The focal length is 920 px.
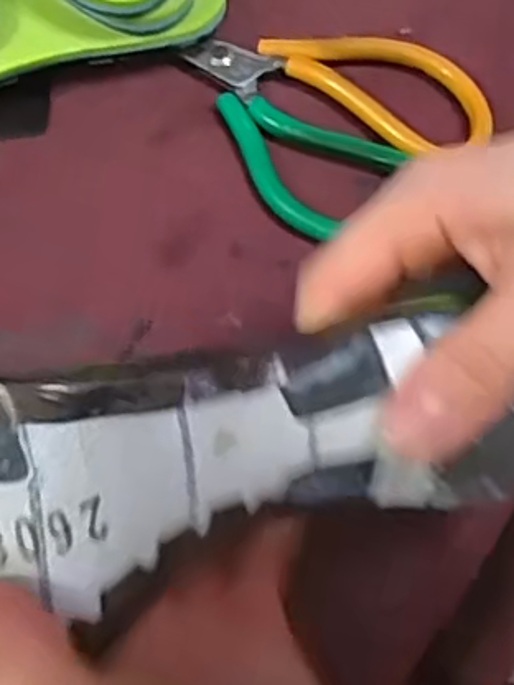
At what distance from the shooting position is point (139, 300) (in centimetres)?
36.3

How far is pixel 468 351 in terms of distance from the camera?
0.22 metres

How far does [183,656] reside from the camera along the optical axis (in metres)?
0.24

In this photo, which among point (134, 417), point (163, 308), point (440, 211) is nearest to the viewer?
point (134, 417)

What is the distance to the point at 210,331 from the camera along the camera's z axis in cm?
35.7

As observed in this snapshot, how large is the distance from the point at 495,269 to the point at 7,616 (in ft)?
0.45

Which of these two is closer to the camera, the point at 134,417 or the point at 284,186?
the point at 134,417

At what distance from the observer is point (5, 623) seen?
0.19 m

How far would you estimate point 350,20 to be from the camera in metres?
0.42

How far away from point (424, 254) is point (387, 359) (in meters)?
0.03

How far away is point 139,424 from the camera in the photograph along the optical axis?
0.20 metres

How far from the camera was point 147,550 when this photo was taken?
20.7 centimetres

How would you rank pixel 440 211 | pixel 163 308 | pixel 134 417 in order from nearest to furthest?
pixel 134 417, pixel 440 211, pixel 163 308

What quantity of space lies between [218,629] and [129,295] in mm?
148

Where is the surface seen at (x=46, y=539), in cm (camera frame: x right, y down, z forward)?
(-4.2, 3.9, 19.8)

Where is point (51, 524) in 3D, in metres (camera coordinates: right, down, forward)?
(-0.041, 0.036, 0.198)

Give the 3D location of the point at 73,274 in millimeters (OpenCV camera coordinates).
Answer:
(-72, -28, 369)

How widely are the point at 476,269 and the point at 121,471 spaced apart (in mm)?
103

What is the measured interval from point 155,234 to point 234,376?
168 millimetres

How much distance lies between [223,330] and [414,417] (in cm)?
14.0

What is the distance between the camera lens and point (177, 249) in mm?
368
